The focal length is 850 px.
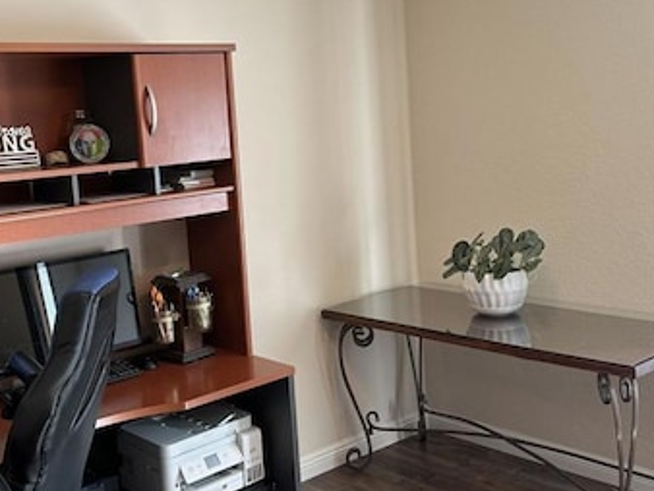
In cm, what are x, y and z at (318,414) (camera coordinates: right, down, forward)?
(-4, 74, 379)

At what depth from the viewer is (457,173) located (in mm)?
3872

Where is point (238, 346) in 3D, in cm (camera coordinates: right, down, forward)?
(-32, 36, 307)

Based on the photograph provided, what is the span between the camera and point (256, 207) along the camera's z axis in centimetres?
346

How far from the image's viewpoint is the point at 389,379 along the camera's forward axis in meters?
4.06

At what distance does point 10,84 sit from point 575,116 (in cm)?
213

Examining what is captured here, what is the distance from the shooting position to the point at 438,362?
13.5 ft

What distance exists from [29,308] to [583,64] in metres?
2.25

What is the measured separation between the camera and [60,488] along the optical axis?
1.91 m

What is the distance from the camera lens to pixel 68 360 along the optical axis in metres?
1.78

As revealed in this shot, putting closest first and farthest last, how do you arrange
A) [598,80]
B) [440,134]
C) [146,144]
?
[146,144] < [598,80] < [440,134]

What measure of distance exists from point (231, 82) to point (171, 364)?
1007mm

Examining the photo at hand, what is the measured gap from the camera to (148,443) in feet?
8.84

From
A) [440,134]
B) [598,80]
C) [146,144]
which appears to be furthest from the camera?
[440,134]

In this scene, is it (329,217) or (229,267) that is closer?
(229,267)

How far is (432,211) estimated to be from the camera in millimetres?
4022

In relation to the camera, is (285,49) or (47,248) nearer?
(47,248)

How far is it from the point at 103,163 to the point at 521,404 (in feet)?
7.06

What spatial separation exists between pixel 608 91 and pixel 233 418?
1861 millimetres

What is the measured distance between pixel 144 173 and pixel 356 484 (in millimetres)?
1689

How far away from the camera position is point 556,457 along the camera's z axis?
3684mm

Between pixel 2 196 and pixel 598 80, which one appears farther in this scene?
pixel 598 80

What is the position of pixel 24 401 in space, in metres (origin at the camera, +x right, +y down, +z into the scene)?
(-0.64, 0.33, 1.78)
